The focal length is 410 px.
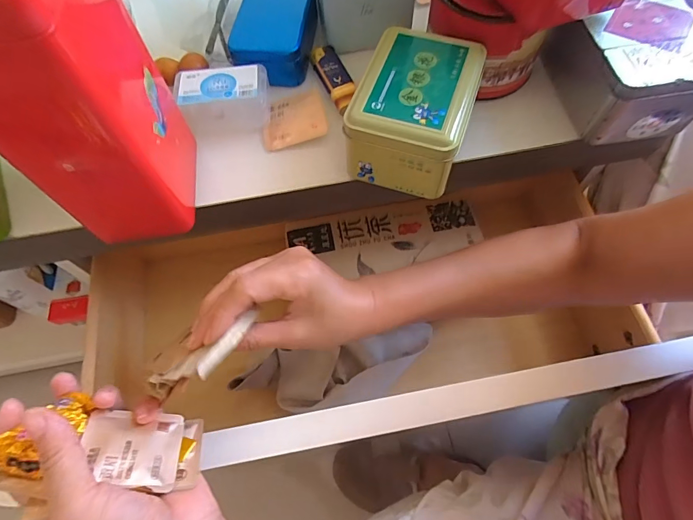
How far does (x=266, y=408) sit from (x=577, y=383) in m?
0.312

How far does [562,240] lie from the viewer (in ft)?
1.090

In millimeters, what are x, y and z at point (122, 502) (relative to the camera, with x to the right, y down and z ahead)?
(-114, 123, 209)

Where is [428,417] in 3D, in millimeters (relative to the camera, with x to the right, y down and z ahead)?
(62, 118, 308)

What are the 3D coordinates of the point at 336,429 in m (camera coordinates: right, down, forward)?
(-0.008, 0.126, 0.306)

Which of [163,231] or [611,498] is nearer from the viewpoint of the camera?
[163,231]

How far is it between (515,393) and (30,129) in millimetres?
350

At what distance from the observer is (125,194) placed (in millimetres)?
260

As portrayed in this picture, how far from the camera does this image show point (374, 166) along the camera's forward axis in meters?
0.303

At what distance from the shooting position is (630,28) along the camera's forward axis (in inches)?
12.05

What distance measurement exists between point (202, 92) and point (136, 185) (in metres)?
0.121

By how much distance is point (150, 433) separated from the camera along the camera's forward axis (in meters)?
0.258

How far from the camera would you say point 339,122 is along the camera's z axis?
0.348 meters

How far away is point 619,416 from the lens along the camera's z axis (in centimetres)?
37.2

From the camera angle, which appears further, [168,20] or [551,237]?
[168,20]

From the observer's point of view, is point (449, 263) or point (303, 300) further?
point (449, 263)

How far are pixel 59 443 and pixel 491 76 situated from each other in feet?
1.261

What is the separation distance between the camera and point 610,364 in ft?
1.038

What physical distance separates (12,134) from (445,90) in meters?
0.256

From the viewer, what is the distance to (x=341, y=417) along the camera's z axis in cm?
30.9

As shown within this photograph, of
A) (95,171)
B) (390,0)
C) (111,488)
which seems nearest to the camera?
(111,488)

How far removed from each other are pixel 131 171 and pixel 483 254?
0.875 feet

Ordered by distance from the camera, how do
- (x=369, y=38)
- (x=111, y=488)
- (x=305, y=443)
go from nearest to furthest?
(x=111, y=488) < (x=305, y=443) < (x=369, y=38)
